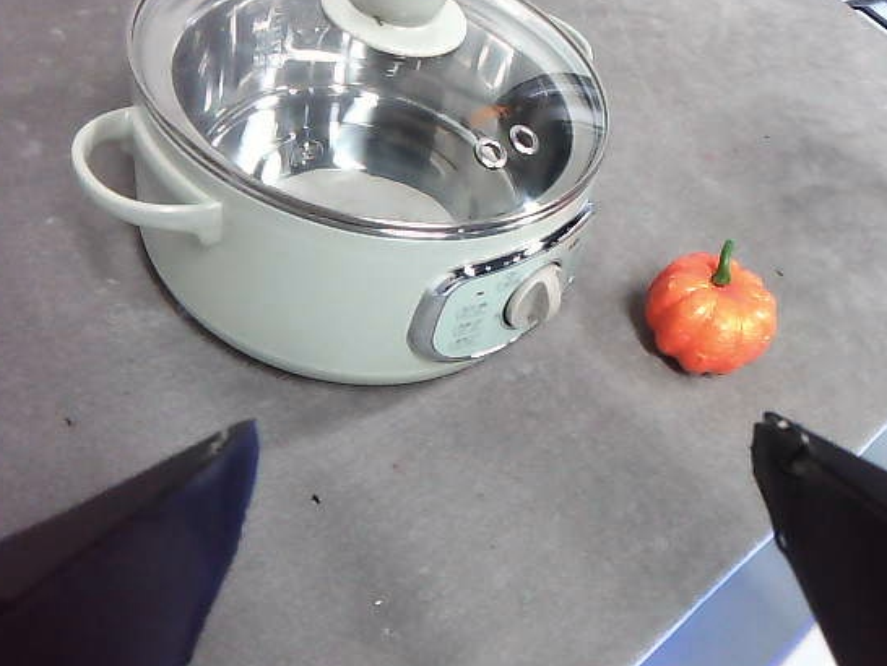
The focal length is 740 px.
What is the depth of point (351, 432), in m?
0.40
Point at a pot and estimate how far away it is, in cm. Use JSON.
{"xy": [361, 132], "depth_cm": 48.8}
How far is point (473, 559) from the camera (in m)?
0.37
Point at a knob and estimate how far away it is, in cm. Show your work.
Position in the image: (535, 302)
Endpoints: (511, 325), (559, 277)
Apparent size = √((559 - 511)² + (325 - 277)²) = 68 px
Actual size ≈ 3.5 cm
Distance = focal length × actual size / apparent size = 740 × 3.5 / 68 = 38.1 cm
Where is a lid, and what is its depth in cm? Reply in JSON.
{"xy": [470, 140], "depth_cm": 47.7}
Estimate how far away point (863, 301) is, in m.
0.58
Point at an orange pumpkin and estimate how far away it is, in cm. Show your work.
Position in the image: (709, 306)
Endpoints: (672, 264), (746, 363)
Apparent size = √((746 - 672)² + (363 - 264)²) = 124 px
Actual size ≈ 7.7 cm
Distance = focal length × actual size / apparent size = 740 × 7.7 / 124 = 46.0 cm
